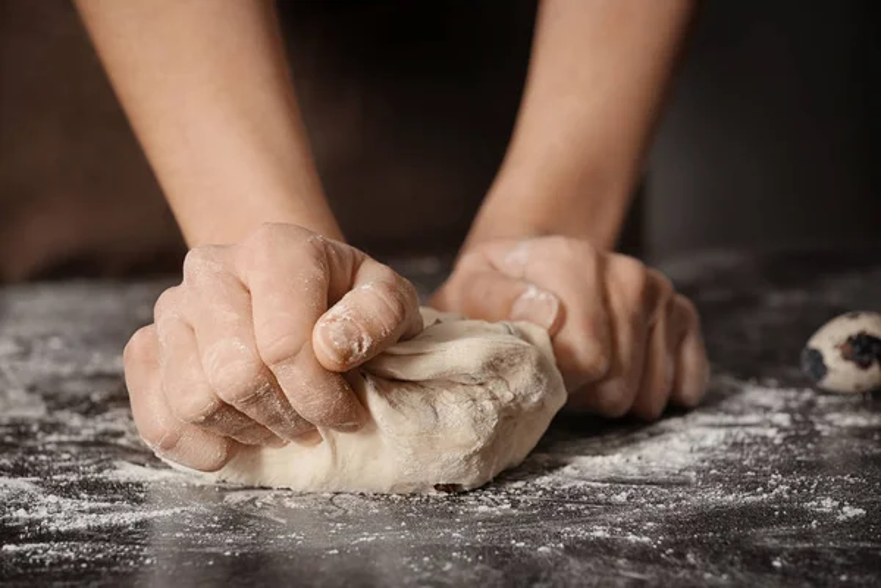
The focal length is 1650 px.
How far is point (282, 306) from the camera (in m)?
0.54
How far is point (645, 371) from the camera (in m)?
0.67
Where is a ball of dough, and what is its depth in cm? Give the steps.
Location: (428, 415)
Edges: (216, 479), (554, 362)
Span in pixels = √((554 − 216)² + (479 − 362)²) = 358 px
Physical span ≈ 12.5 cm
Distance = focal length × physical span / span in pixels = 1650 × 12.5 / 358 = 57.6 cm
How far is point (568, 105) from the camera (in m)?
0.76
